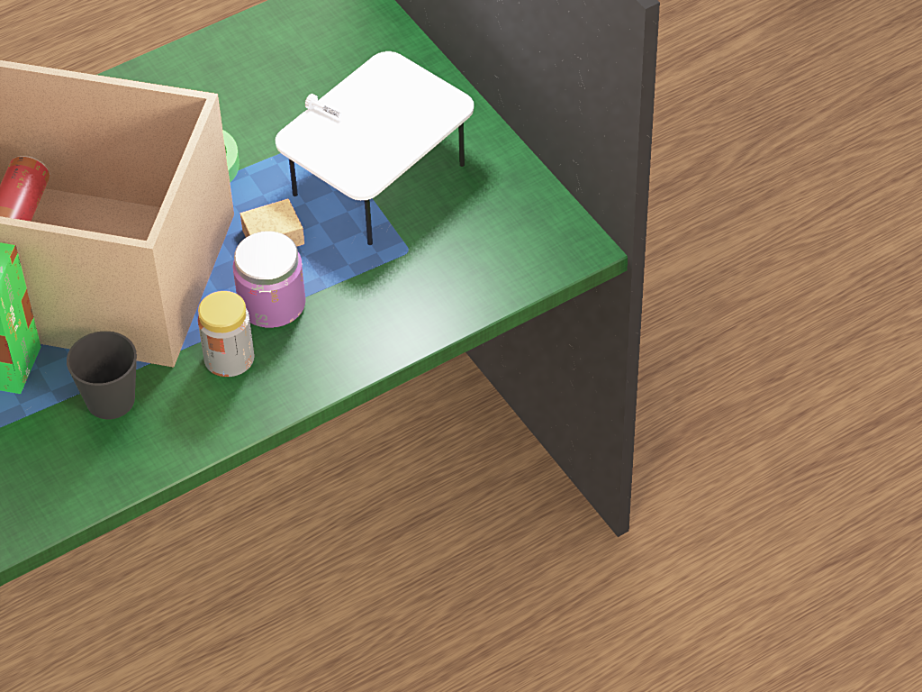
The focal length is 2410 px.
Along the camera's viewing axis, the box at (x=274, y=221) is three hundred nine centimetres out.
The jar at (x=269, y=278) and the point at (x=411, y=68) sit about thirty-nine centimetres from each other.
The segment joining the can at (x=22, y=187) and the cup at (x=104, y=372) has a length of twenty-seven centimetres.
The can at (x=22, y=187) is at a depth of three hundred three centimetres.
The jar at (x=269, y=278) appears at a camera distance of two hundred ninety-four centimetres.
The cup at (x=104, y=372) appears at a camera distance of two hundred ninety-five centimetres.
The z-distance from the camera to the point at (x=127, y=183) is three hundred twelve centimetres.
